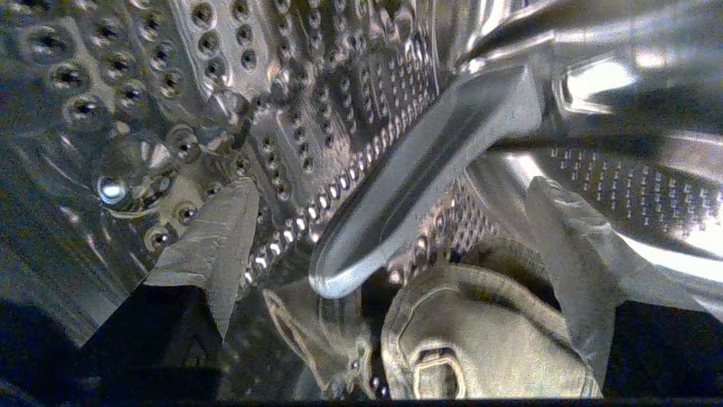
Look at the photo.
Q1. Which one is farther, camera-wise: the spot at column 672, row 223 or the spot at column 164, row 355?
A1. spot at column 672, row 223

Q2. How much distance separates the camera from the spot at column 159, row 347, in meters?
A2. 0.062

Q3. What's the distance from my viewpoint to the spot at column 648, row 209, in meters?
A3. 0.352

